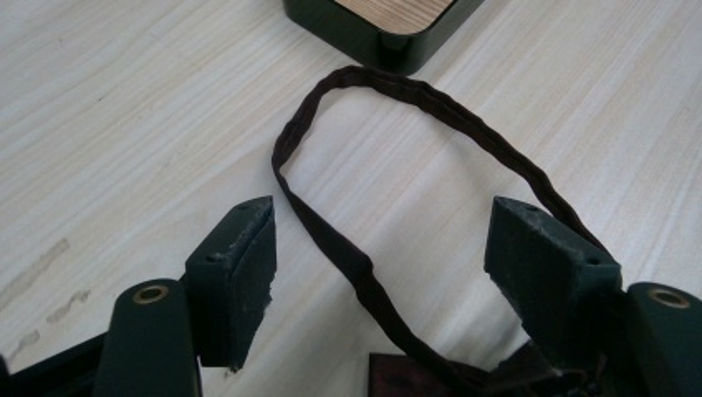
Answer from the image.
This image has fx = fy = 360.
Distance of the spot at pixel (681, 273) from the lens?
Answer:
6.2 inches
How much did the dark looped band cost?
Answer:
The photo doesn't show its price, so I can't tell.
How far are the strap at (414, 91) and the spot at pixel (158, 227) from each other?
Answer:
5.5 inches
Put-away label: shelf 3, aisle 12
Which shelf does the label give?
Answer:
The label gives shelf 3.
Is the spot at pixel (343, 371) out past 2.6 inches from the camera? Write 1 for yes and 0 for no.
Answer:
1
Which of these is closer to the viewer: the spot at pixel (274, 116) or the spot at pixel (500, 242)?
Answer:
The spot at pixel (500, 242)
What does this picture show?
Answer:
A gripper's two dark jaws are held over a pale wood-grain surface where a dark strap lies in a loop, with part of a dark-rimmed object with a wood-look inside at the top.
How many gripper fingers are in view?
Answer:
Two
